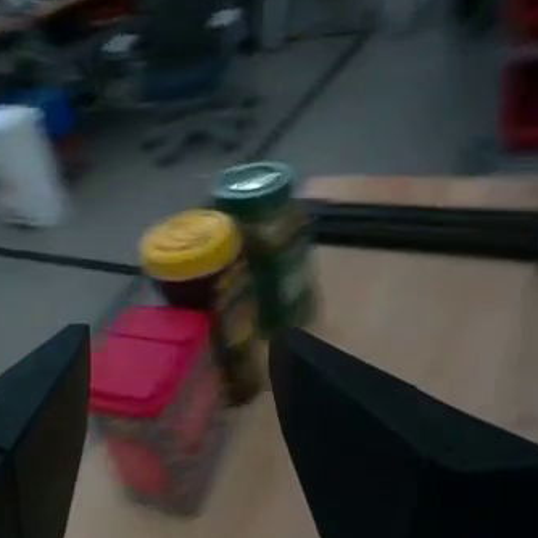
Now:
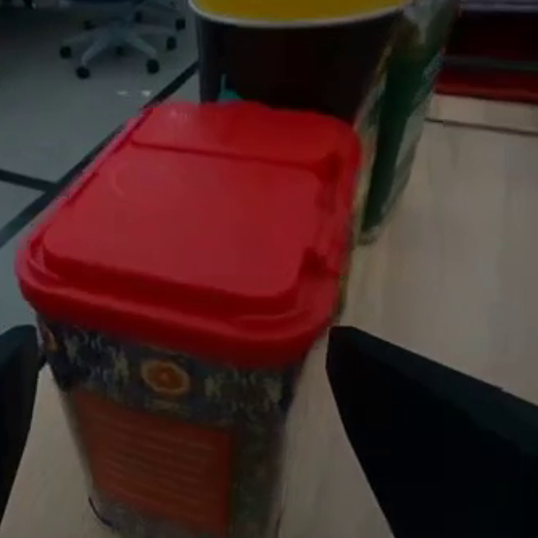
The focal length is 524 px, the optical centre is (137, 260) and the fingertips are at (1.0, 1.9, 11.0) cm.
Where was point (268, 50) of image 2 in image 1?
[181, 289]
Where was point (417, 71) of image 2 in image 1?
[280, 258]
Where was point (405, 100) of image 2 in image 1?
[276, 274]
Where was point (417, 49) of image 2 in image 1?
[275, 248]
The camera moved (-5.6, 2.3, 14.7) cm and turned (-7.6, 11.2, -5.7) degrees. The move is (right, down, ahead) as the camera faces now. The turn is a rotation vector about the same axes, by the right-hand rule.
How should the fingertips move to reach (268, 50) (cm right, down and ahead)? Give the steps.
Match in image 1: (181, 289)
Lens distortion: small
Without the rotation = (181, 289) rotated by (7.6, -11.2, 5.7) degrees = (79, 218)
Disparity in x = 79 - 268 = -189 px
Pixels from centre = 79 - 137 = -58 px
Depth = (focal length · move right - pixels from centre · move ahead) / disparity = (524 · (-5.6) - (-58) · 14.7) / (-189) = (-2934.4 - (-852.6)) / (-189) = -2081.8 / (-189) = 11.0 cm
Right of the camera = (x - centre x) · depth / focal length = (268 - 137) · 11.0 / 524 = 2.8 cm
Down from the camera = (y - centre y) · depth / focal length = (50 - 260) · 11.0 / 524 = -4.4 cm
From the fingertips = (right, down, depth) - fingertips = (2.8, -4.4, 11.0) - (1.0, 1.9, 11.0) = (1.8, -6.3, 0.0) cm
Between the fingers? no
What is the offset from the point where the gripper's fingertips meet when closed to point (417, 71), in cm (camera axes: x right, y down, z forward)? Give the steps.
Match in image 1: (280, 258)
Lens distortion: small
Without the rotation = (280, 258) rotated by (7.6, -11.2, 5.7) degrees = (178, 198)
Disparity in x = 178 - 417 = -239 px
Pixels from centre = 178 - 137 = 41 px
Depth = (focal length · move right - pixels from centre · move ahead) / disparity = (524 · (-5.6) - 41 · 14.7) / (-239) = (-2934.4 - 602.7) / (-239) = -3537.1 / (-239) = 14.8 cm
Right of the camera = (x - centre x) · depth / focal length = (417 - 137) · 14.8 / 524 = 7.9 cm
Down from the camera = (y - centre y) · depth / focal length = (71 - 260) · 14.8 / 524 = -5.3 cm
From the fingertips = (right, down, depth) - fingertips = (7.9, -5.3, 14.8) - (1.0, 1.9, 11.0) = (6.9, -7.2, 3.8) cm
Between the fingers? no
